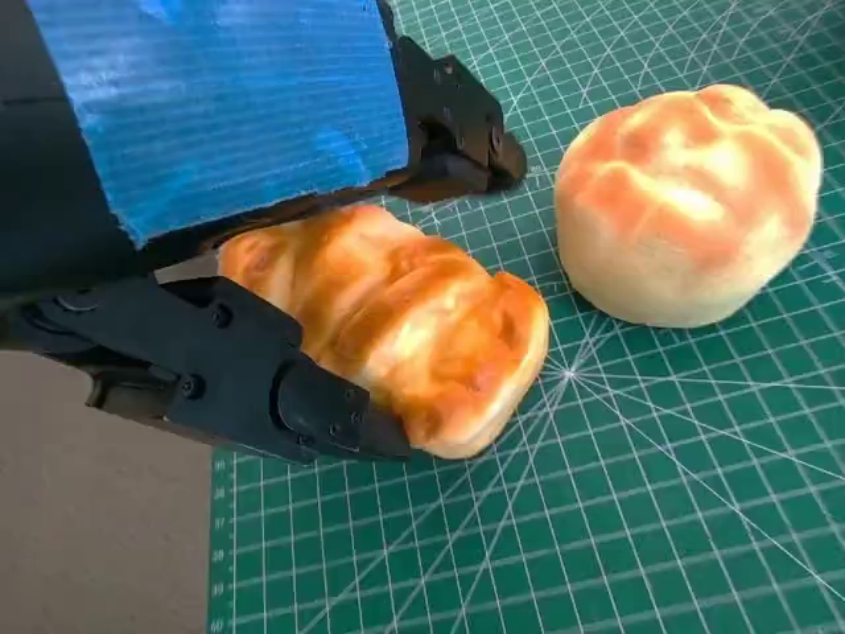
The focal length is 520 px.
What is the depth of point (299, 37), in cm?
6.3
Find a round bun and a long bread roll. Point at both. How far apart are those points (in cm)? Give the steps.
Round bun: at (687, 197), depth ≈ 13.4 cm
Long bread roll: at (396, 330), depth ≈ 13.0 cm
Gap across the image ≈ 8.3 cm
Depth gap = 13.4 - 13.0 = 0.4 cm
Distance = sqrt(gap across the image^2 + depth gap^2) = sqrt(8.3^2 + 0.4^2) = 8.3 cm
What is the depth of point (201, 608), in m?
0.154
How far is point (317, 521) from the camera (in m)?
0.159
